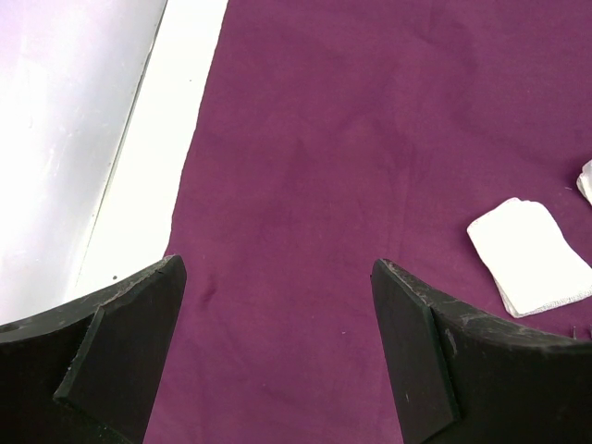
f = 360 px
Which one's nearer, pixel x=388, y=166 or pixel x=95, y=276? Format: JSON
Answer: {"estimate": "pixel x=388, y=166"}
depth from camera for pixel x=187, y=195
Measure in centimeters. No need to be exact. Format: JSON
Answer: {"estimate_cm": 32}
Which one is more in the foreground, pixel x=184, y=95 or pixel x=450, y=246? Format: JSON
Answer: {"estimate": "pixel x=450, y=246"}
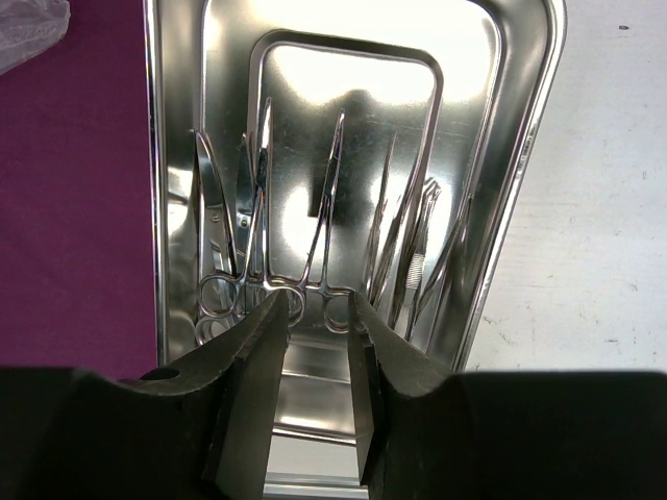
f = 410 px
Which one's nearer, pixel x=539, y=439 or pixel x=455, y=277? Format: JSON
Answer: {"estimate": "pixel x=539, y=439"}
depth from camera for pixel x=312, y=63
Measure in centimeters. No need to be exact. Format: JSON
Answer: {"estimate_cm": 20}
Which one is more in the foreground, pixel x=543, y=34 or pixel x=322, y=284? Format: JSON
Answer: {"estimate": "pixel x=543, y=34"}
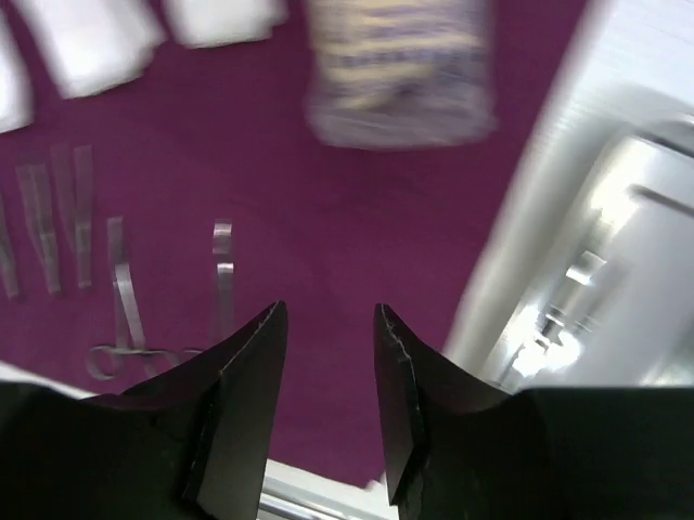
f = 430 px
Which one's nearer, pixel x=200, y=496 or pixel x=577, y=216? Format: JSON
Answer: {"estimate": "pixel x=200, y=496"}
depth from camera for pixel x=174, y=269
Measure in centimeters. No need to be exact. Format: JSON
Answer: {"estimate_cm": 29}
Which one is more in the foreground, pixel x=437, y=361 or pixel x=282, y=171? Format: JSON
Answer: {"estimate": "pixel x=437, y=361"}
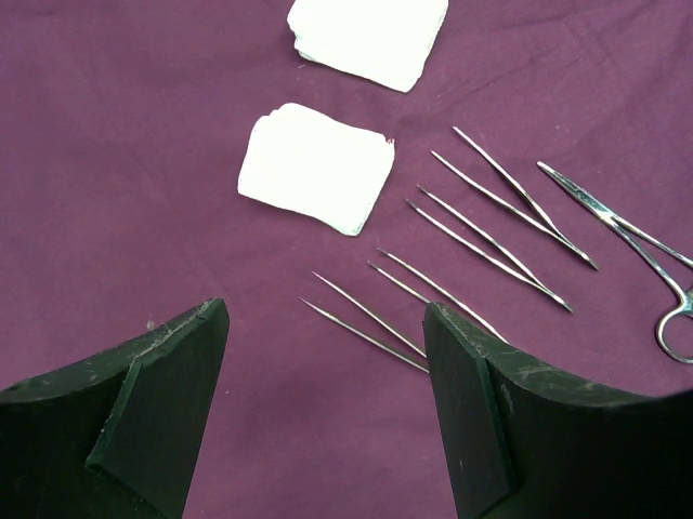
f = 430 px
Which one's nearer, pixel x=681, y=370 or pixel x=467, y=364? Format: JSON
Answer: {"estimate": "pixel x=467, y=364"}
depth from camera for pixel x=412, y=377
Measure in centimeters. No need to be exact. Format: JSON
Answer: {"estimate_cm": 22}
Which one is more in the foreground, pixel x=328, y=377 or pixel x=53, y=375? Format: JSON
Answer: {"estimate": "pixel x=53, y=375"}
